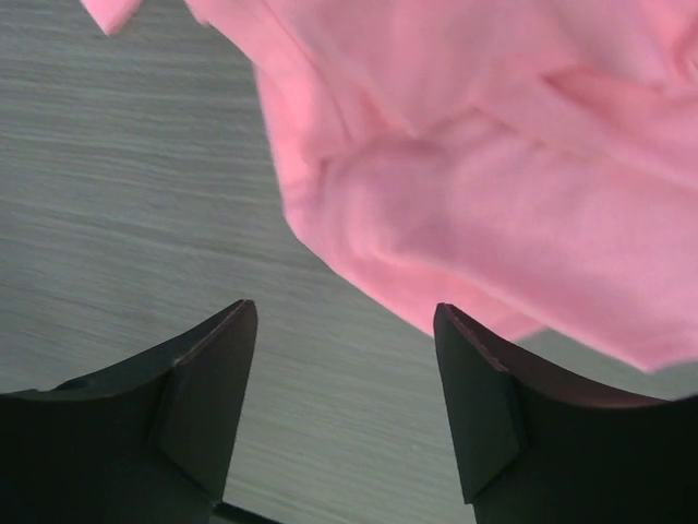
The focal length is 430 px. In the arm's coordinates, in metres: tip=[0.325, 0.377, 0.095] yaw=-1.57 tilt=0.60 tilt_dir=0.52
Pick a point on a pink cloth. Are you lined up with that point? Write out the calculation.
Pink cloth: at (488, 157)
Where the gripper would land if lowered vertically: (391, 249)
Offset right in the picture ≈ 0.041 m
Offset up in the picture ≈ 0.047 m
Picture right, in the arm's axes = (cos(yaw), sin(yaw)) = (cos(-1.57), sin(-1.57)) = (0.001, -1.000)
Picture up, in the arm's axes = (-sin(yaw), cos(yaw)) = (1.000, 0.001)
Move = offset right × picture right + offset up × picture up = 0.041 × (0.001, -1.000) + 0.047 × (1.000, 0.001) = (0.047, -0.041) m
Goal = tip + move = (0.325, 0.377) + (0.047, -0.041) = (0.372, 0.336) m
Distance to move = √(0.047² + (-0.041)²) = 0.062 m
Lined up (within 0.02 m)? 0.062 ≥ 0.02, so no
